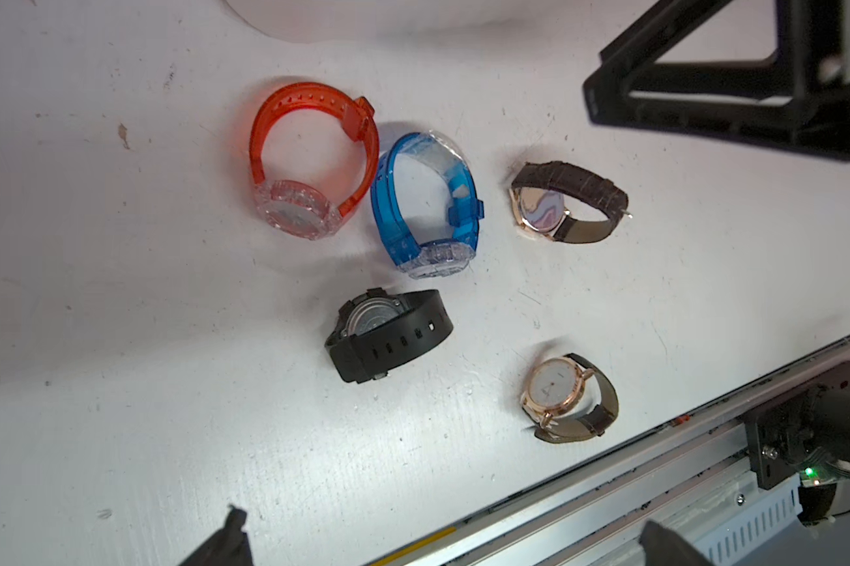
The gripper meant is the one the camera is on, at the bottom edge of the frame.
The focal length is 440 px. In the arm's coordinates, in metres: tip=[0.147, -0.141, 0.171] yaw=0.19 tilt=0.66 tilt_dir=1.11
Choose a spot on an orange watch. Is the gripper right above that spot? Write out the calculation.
Orange watch: pixel (296, 215)
Spot straight below the gripper: (315, 415)
Offset right in the picture: about -0.015 m
Offset up in the picture: about 0.097 m
Picture right, in the arm's axes = (cos(yaw), sin(yaw)) = (cos(0.19), sin(0.19)) = (0.982, 0.189)
Picture up, in the arm's axes = (-sin(yaw), cos(yaw)) = (-0.189, 0.982)
Move = offset right * picture right + offset up * picture up = -0.015 * (0.982, 0.189) + 0.097 * (-0.189, 0.982) = (-0.033, 0.092) m
New position = tip + move = (0.147, -0.141) + (-0.033, 0.092) = (0.114, -0.049) m
Length of the move = sqrt((-0.033)^2 + 0.092^2) = 0.098 m
Lined up (within 0.02 m)? 0.098 >= 0.02, so no
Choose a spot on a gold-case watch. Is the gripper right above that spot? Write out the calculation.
Gold-case watch: pixel (556, 389)
Spot straight below the gripper: (315, 415)
Offset right in the picture: about 0.146 m
Offset up in the picture: about 0.008 m
Picture right, in the arm's axes = (cos(yaw), sin(yaw)) = (cos(0.19), sin(0.19)) = (0.982, 0.189)
Picture up, in the arm's axes = (-sin(yaw), cos(yaw)) = (-0.189, 0.982)
Move = offset right * picture right + offset up * picture up = 0.146 * (0.982, 0.189) + 0.008 * (-0.189, 0.982) = (0.142, 0.035) m
New position = tip + move = (0.147, -0.141) + (0.142, 0.035) = (0.289, -0.106) m
Length of the move = sqrt(0.142^2 + 0.035^2) = 0.146 m
Lined up (within 0.02 m)? 0.146 >= 0.02, so no
